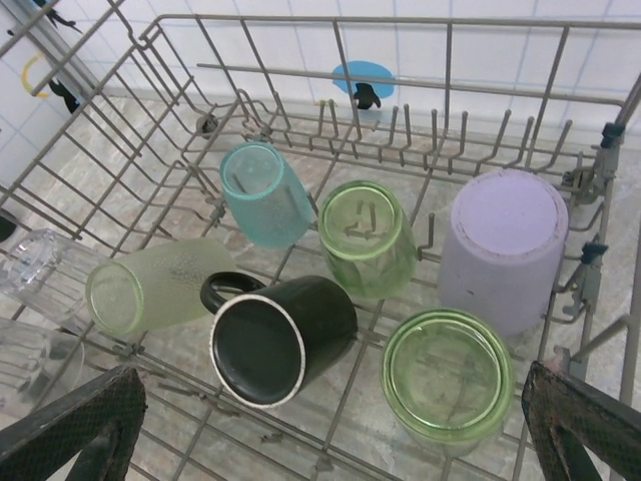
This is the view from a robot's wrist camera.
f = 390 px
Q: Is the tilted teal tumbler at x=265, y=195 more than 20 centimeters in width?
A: No.
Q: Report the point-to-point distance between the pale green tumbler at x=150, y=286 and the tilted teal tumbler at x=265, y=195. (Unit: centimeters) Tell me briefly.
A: About 11.3 centimeters, straight-line.
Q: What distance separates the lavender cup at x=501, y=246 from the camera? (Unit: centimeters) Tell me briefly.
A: 21.2 centimeters, roughly.
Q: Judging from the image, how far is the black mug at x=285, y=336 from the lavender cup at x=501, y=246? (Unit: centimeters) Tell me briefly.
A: approx 14.5 centimeters
